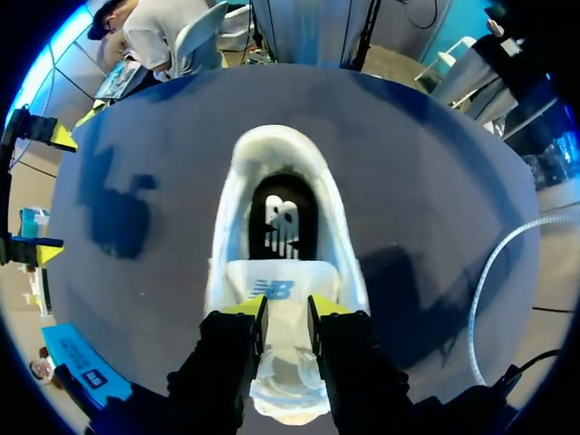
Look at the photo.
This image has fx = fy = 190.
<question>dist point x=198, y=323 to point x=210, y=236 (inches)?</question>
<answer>I'd say 4.4 inches.</answer>
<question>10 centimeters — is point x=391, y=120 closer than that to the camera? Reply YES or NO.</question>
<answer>NO.</answer>
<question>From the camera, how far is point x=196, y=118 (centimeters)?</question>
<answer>The camera is 23.7 centimeters from point x=196, y=118.</answer>
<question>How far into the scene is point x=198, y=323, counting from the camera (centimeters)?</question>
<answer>Point x=198, y=323 sits about 19.5 centimeters away.</answer>
